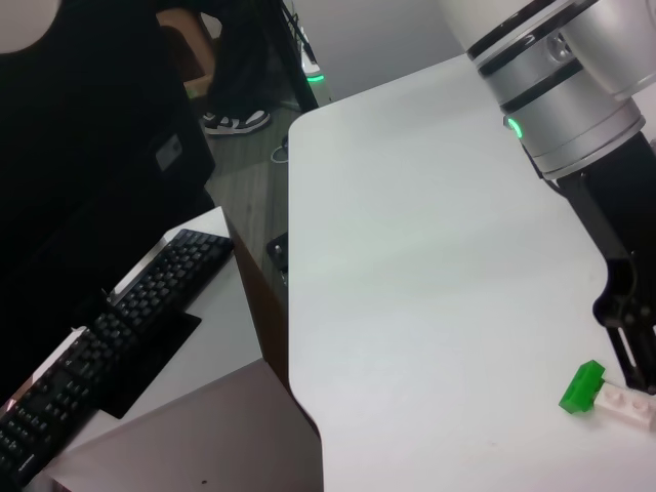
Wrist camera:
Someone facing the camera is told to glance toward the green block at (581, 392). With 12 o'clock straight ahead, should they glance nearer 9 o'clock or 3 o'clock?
9 o'clock.
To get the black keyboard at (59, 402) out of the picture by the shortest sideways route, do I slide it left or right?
Left.
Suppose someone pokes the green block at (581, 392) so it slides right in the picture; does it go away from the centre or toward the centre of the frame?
Away from the centre.
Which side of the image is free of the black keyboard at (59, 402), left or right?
Right.
